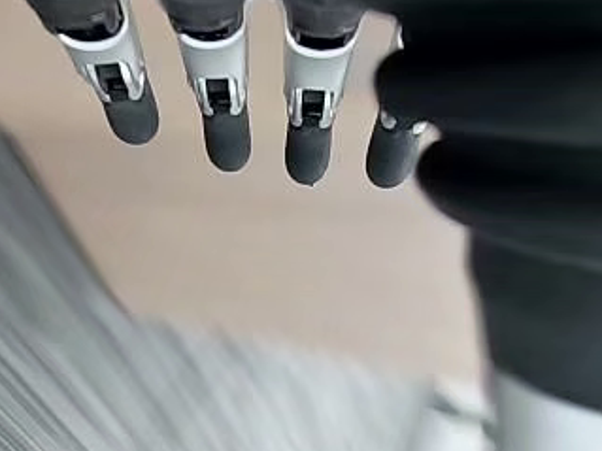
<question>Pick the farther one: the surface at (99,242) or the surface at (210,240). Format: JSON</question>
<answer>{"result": "surface at (99,242)"}</answer>
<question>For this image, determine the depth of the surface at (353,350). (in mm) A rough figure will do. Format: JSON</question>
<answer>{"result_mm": 820}</answer>
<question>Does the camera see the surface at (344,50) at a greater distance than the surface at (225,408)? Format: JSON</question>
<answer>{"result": false}</answer>
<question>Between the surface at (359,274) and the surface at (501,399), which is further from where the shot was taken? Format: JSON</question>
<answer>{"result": "surface at (359,274)"}</answer>
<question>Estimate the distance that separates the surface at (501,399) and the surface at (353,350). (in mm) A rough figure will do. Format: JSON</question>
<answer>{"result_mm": 662}</answer>
